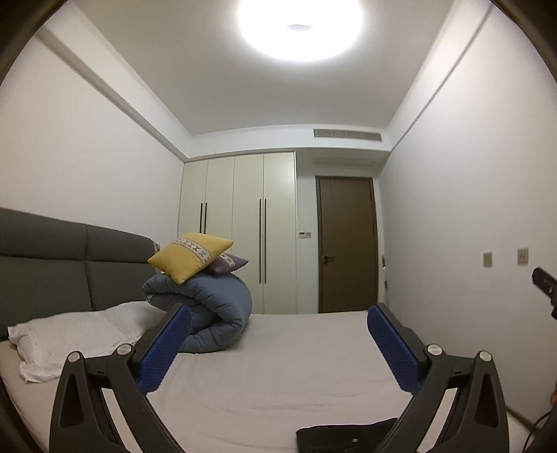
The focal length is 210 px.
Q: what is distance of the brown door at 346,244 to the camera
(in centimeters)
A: approx. 304.7 cm
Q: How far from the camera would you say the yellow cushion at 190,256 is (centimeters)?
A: approx. 100.5 cm
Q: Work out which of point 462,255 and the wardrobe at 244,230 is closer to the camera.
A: point 462,255
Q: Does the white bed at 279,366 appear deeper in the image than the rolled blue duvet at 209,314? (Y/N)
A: N
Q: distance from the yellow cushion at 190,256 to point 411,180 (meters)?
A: approx. 2.388 m
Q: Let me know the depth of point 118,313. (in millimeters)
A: approx. 1023 mm
